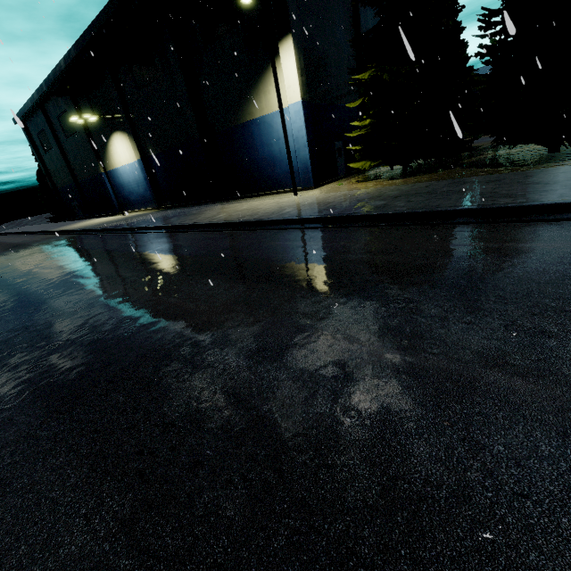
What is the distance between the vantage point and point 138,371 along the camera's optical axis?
3.83m

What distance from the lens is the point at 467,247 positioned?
5.50 metres

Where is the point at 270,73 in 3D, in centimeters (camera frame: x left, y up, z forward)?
(94, 1350, 1819)

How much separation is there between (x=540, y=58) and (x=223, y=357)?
54.6 ft

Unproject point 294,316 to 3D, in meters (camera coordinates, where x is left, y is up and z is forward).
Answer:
(-0.14, -0.47, 4.38)

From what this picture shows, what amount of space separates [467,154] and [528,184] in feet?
50.0

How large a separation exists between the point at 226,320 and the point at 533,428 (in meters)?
3.84

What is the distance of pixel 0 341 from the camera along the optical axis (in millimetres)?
5746

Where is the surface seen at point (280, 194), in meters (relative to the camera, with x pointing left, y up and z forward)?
(0.35, 6.52, 20.56)

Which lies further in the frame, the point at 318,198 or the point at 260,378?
the point at 318,198

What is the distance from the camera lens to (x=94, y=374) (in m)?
3.98

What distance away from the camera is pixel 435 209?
7.47m

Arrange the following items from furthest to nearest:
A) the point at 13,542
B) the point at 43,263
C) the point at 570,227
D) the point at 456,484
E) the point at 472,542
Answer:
the point at 43,263
the point at 570,227
the point at 13,542
the point at 456,484
the point at 472,542

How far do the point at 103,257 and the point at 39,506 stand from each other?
11557 millimetres

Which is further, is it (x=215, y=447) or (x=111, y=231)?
(x=111, y=231)

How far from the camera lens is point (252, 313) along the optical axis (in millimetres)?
4730

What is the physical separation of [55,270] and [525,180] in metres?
16.8

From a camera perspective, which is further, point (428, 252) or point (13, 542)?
point (428, 252)

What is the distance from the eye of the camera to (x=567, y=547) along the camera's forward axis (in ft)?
5.04

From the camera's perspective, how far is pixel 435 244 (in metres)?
5.95

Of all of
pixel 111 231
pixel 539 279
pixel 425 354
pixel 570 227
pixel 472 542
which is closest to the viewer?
pixel 472 542

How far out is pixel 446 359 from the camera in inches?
116

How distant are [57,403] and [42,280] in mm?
8948
